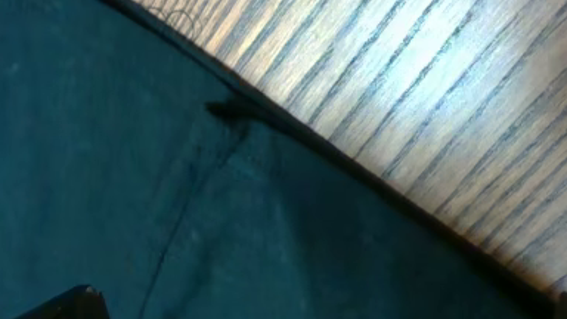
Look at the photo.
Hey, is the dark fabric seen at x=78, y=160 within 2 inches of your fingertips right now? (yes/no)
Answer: no
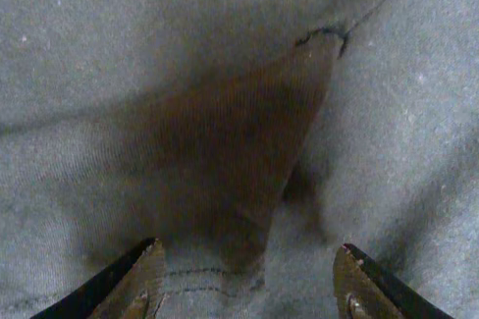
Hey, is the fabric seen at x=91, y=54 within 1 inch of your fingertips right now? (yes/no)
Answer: no
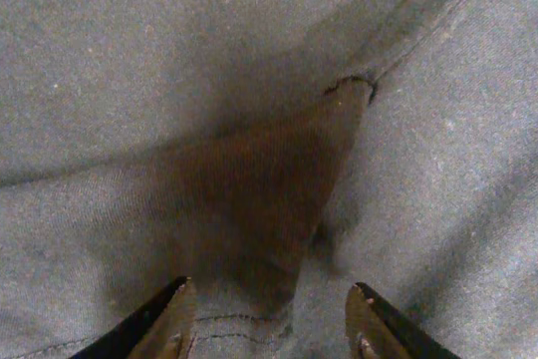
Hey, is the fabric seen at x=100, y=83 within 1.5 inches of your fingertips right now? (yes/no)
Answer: no
